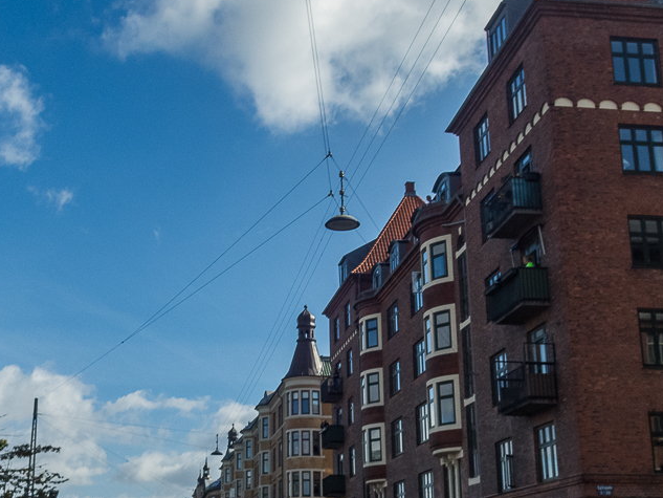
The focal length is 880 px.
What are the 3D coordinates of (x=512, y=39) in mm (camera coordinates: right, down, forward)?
(5636, -6506, 28752)

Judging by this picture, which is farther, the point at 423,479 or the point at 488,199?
the point at 423,479

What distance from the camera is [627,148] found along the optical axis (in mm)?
26309

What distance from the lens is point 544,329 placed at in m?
25.7

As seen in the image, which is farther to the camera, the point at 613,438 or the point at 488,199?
the point at 488,199

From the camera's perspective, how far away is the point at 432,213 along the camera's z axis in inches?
1385

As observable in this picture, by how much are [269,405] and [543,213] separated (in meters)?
50.5

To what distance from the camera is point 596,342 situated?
23967mm

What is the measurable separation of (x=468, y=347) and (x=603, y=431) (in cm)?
943

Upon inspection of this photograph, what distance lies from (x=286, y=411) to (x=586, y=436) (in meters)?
43.6

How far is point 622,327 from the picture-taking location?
955 inches

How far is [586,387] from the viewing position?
77.0 feet

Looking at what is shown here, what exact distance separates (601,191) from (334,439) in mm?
26937

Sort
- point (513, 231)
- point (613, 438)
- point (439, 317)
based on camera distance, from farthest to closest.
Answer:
point (439, 317), point (513, 231), point (613, 438)

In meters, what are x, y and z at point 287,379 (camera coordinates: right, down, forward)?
(-3.28, 9.68, 64.38)

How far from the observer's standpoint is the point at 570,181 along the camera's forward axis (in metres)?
25.5

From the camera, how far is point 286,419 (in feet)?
208

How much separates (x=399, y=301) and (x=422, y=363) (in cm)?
433

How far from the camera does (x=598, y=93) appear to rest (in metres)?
26.5

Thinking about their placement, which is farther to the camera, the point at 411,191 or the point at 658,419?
the point at 411,191

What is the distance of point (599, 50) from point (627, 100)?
1713 mm

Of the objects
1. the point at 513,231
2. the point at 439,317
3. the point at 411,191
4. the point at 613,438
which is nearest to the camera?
the point at 613,438

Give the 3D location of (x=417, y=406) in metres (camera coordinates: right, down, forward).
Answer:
(3.66, 6.75, 37.38)
